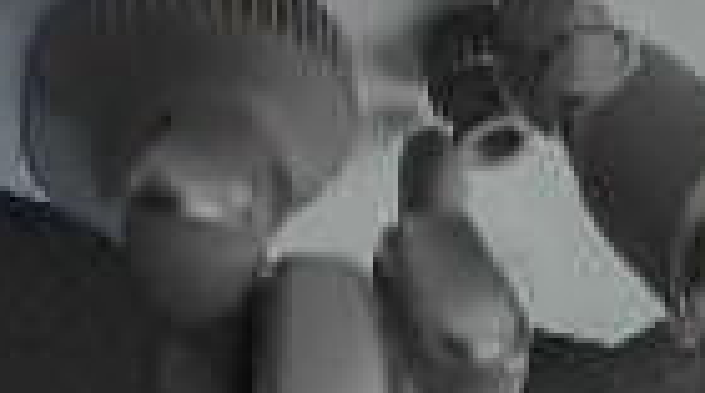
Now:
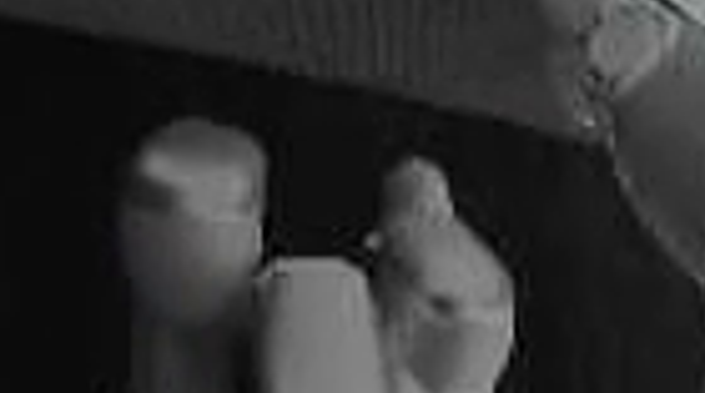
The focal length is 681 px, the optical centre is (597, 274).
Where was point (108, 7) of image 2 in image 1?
out of view
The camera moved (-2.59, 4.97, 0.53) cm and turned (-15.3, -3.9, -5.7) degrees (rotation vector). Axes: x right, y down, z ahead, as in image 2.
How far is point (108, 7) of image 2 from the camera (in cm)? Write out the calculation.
Same point in image 1: out of view, so can't triangulate
Depth by eye ~ 21.3 cm
